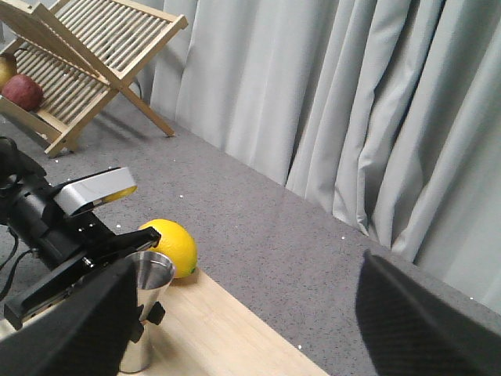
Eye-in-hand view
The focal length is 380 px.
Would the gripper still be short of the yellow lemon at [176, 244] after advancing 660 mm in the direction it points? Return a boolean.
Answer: false
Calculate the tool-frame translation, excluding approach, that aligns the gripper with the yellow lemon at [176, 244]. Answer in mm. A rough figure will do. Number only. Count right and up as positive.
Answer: [-88, -164]
